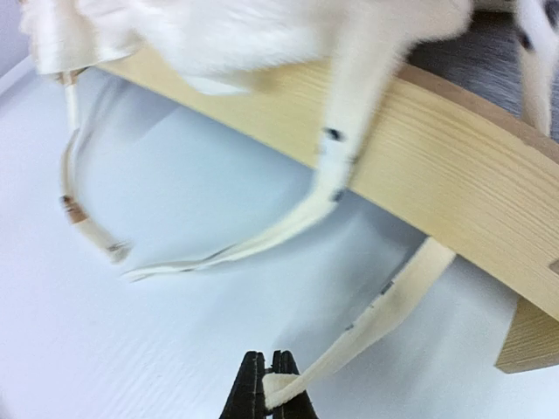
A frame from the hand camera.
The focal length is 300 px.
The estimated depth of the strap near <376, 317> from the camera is 102mm.
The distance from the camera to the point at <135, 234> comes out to 163mm.
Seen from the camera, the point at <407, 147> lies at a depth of 75mm.
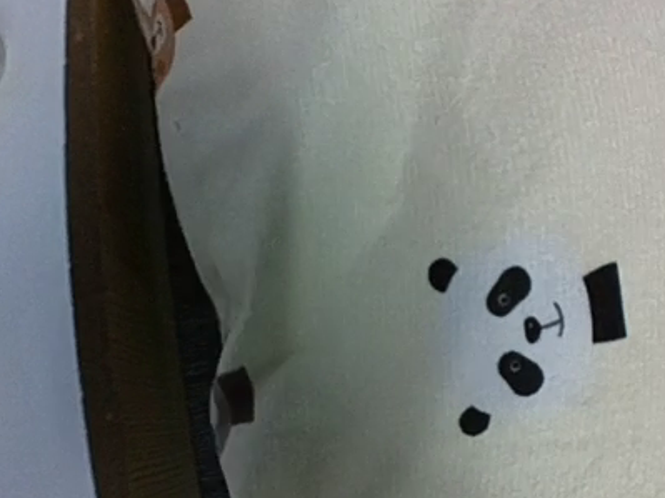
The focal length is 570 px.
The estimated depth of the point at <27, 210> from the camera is 243mm.
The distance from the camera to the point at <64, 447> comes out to 214mm.
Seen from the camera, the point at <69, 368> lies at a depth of 223mm.
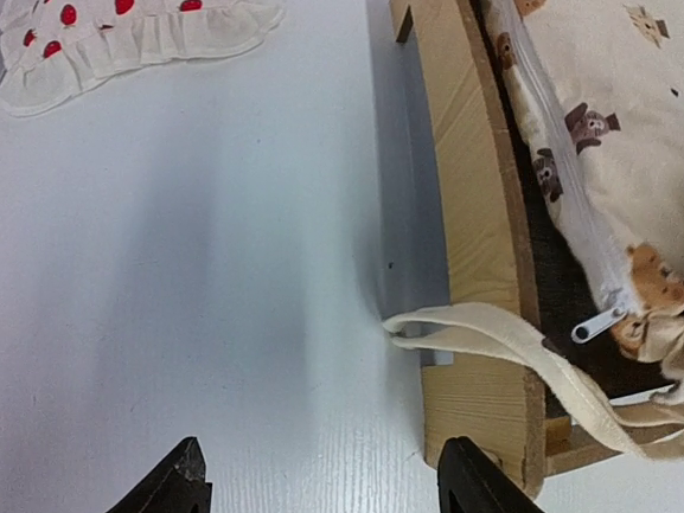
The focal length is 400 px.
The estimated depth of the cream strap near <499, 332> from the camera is 138mm.
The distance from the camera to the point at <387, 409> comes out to 229mm.
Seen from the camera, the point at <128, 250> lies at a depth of 232mm.
